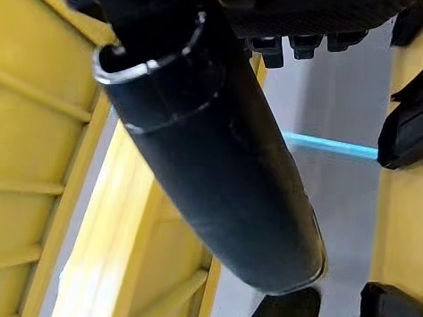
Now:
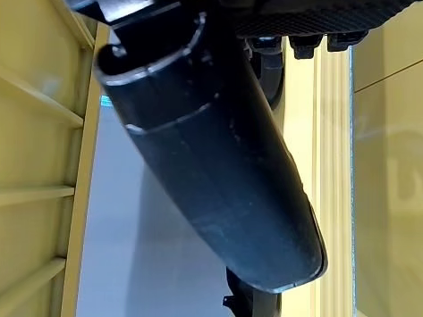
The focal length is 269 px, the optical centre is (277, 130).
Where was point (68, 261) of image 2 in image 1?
[212, 279]
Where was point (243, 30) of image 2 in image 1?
on the gripper
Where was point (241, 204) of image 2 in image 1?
on the gripper
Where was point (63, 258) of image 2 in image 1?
[209, 275]
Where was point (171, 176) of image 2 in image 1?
on the gripper
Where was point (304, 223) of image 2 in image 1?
on the gripper
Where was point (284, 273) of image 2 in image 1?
on the gripper
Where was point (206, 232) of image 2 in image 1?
on the gripper
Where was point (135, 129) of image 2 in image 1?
on the gripper
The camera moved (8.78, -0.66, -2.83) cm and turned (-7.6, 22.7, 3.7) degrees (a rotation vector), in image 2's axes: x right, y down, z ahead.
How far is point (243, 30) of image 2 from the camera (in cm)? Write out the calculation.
Match in image 1: it moves with the camera, so can't triangulate
Estimated depth ≈ 7.0 cm
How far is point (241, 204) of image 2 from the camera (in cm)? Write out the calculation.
Match in image 1: it moves with the camera, so can't triangulate
Estimated depth ≈ 6.6 cm
